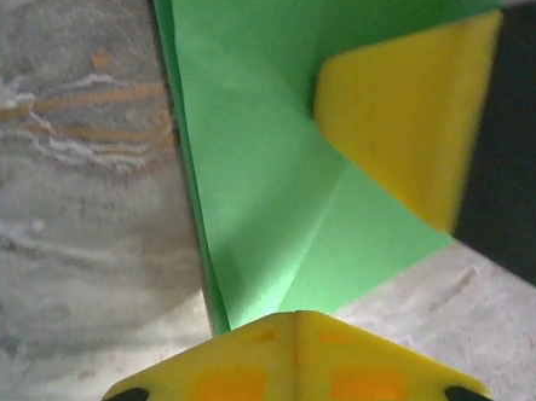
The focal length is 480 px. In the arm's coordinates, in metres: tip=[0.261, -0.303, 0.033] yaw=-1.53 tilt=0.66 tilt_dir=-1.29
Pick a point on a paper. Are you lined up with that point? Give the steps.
Paper: pixel (258, 112)
Spot straight below the gripper: (248, 300)
Gap right in the picture ≈ 0.003 m
Gap up in the picture ≈ 0.042 m
Picture right, in the arm's axes = (cos(yaw), sin(yaw)) = (cos(-1.53), sin(-1.53)) = (0.041, -0.999)
Picture up, in the arm's axes = (-sin(yaw), cos(yaw)) = (0.999, 0.041)
Move = gap right * picture right + gap up * picture up = 0.003 * (0.041, -0.999) + 0.042 * (0.999, 0.041) = (0.042, -0.001) m
Target = tip + move = (0.261, -0.303) + (0.042, -0.001) = (0.303, -0.304) m
Distance to move = sqrt(0.042^2 + (-0.001)^2) = 0.042 m
Lined up (within 0.02 m)? 0.042 >= 0.02, so no
